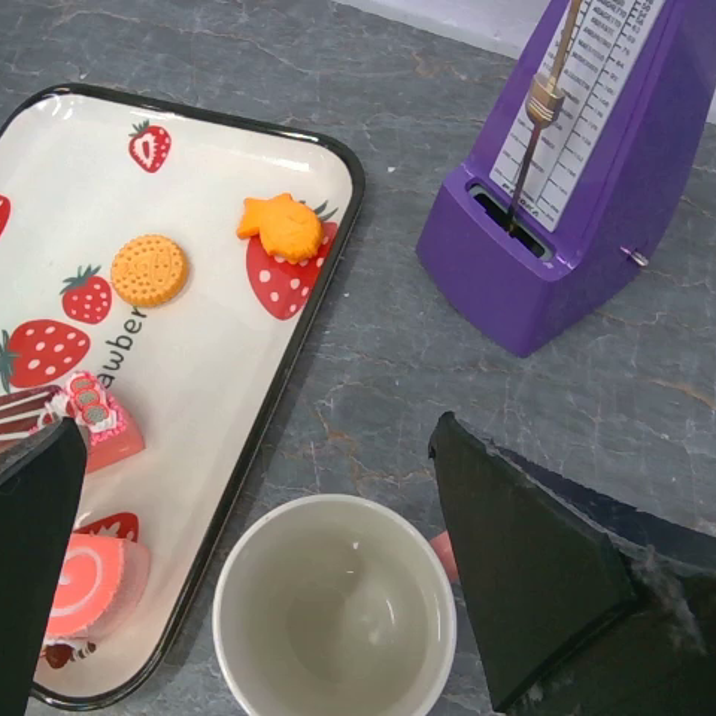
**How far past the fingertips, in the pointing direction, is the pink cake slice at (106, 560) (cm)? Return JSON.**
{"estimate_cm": 3.5}

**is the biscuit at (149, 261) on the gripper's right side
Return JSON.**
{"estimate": false}

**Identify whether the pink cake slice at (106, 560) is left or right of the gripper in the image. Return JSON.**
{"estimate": "left"}

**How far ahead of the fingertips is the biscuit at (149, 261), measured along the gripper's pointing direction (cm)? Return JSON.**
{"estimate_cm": 21.6}

